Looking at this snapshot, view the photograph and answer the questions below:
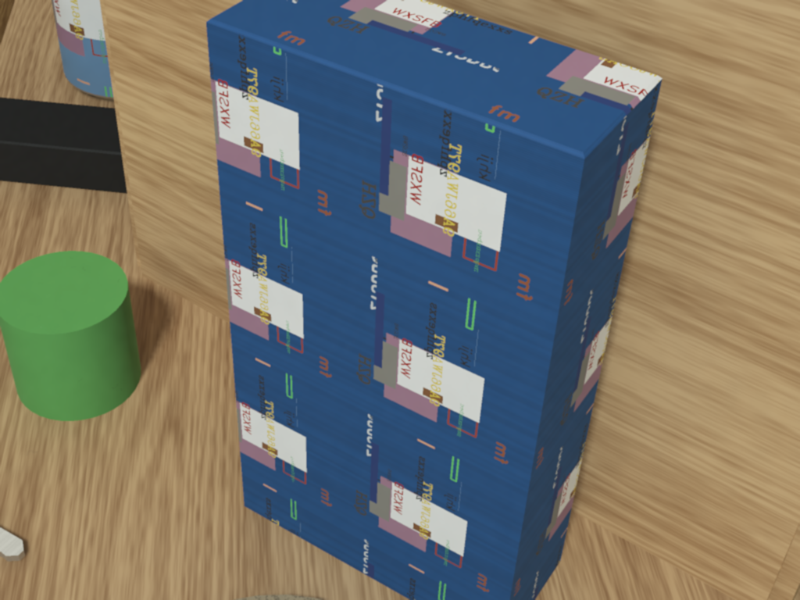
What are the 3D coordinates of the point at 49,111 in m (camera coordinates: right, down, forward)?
(-0.155, -0.083, 0.504)

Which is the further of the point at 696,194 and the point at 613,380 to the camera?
the point at 613,380

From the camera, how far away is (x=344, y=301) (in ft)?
0.929

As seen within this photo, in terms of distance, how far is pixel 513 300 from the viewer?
9.87 inches

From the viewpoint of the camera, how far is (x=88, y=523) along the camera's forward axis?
0.360m

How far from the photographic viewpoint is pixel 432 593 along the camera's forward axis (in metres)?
0.333

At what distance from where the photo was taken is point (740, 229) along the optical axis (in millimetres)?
277

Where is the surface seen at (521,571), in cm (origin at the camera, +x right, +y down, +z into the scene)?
(3.3, 7.4, 31.2)

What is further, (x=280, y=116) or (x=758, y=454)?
(x=758, y=454)

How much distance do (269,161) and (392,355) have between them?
0.186 ft

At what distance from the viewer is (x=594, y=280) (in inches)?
10.29

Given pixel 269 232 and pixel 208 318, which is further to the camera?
pixel 208 318

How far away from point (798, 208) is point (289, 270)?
12.4 cm

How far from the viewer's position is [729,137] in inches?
10.48

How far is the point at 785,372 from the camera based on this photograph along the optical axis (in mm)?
292

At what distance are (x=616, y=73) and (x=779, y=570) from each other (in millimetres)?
166

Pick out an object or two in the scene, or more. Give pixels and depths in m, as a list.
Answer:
- cylinder (69, 334): 0.368 m

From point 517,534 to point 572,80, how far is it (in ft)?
0.395
